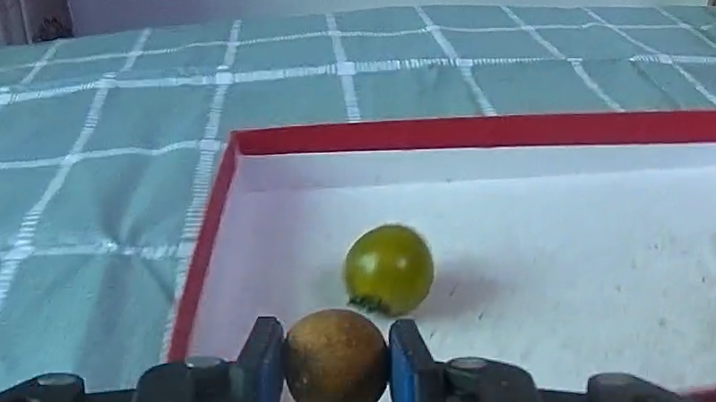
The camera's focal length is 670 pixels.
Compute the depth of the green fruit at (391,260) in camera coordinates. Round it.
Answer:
The range from the camera to the green fruit at (391,260) is 25 cm.
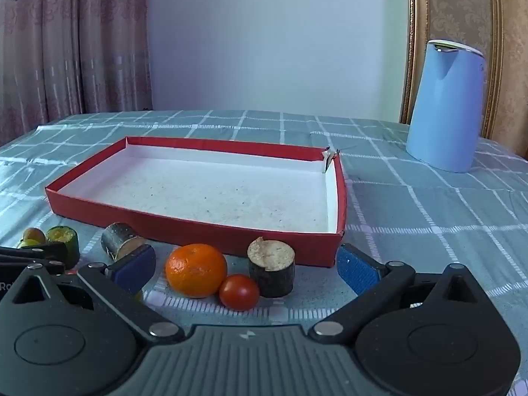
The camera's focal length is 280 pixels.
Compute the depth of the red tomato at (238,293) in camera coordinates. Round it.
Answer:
The range from the camera to the red tomato at (238,293) is 18 cm.
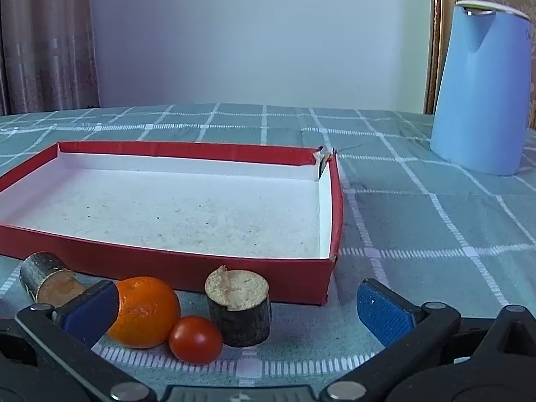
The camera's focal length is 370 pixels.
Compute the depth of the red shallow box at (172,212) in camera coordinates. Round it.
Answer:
The range from the camera to the red shallow box at (172,212) is 33 cm.
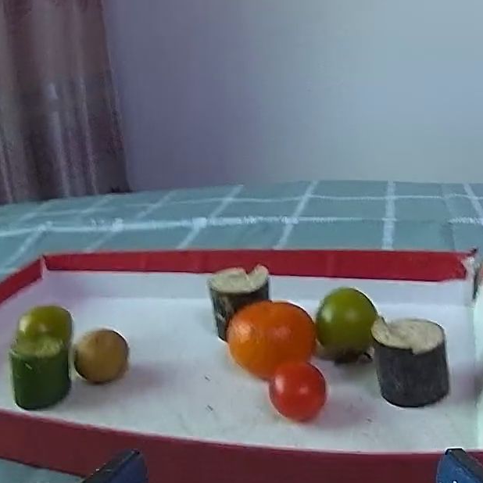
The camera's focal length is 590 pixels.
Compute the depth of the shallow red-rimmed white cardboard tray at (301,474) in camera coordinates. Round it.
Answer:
The range from the camera to the shallow red-rimmed white cardboard tray at (301,474) is 20 cm.
